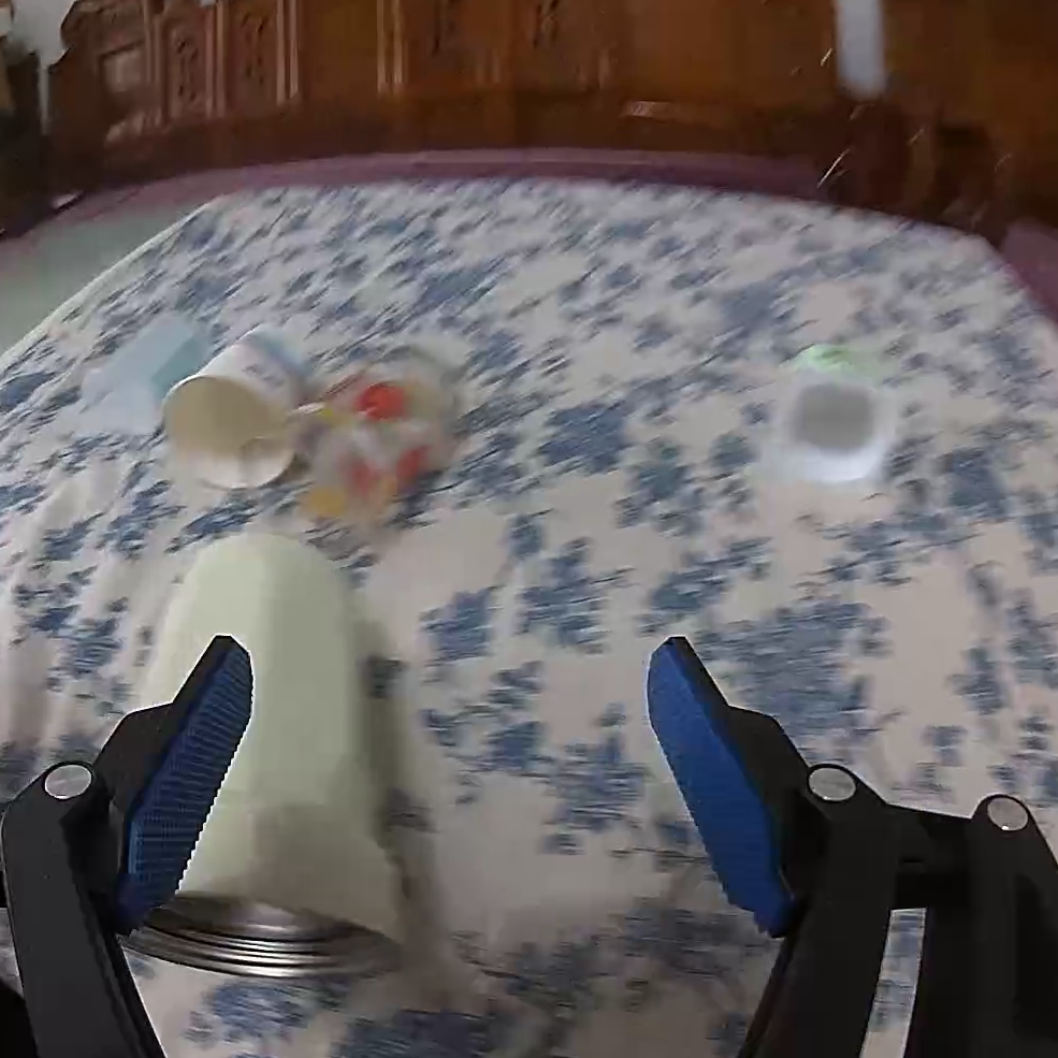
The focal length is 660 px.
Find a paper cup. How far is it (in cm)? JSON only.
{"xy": [229, 418], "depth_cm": 32.9}
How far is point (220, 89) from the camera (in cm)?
137.8
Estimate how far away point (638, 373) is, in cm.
38.9
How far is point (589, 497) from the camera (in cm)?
31.3
